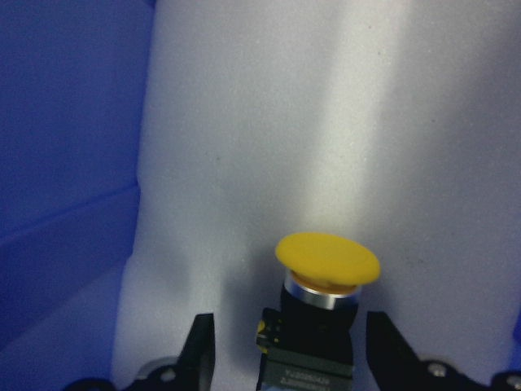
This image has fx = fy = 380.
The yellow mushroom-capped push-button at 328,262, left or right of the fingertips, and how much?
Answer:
For the yellow mushroom-capped push-button at 328,262: 1.3 cm to the right.
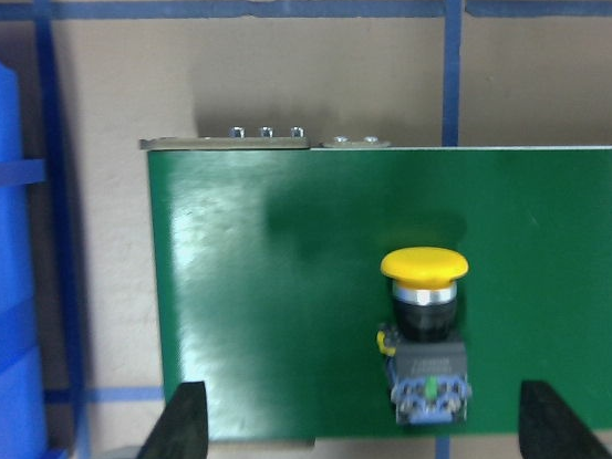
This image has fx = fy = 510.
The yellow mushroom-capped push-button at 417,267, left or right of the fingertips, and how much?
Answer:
For the yellow mushroom-capped push-button at 417,267: 3.2 cm to the right.
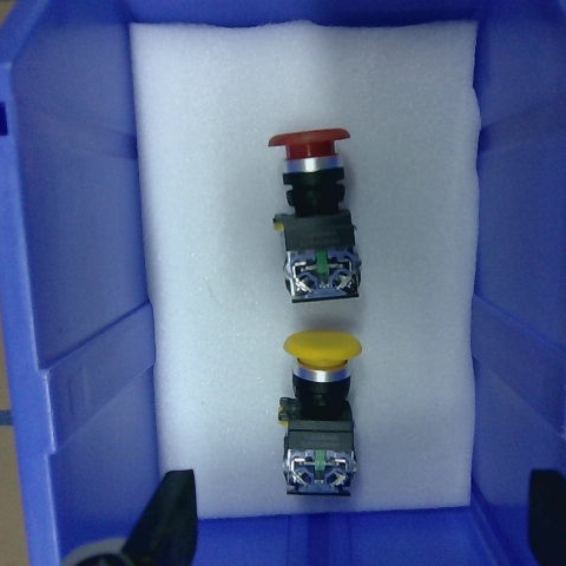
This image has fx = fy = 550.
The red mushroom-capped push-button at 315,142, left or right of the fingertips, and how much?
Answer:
For the red mushroom-capped push-button at 315,142: 1.7 cm to the left.
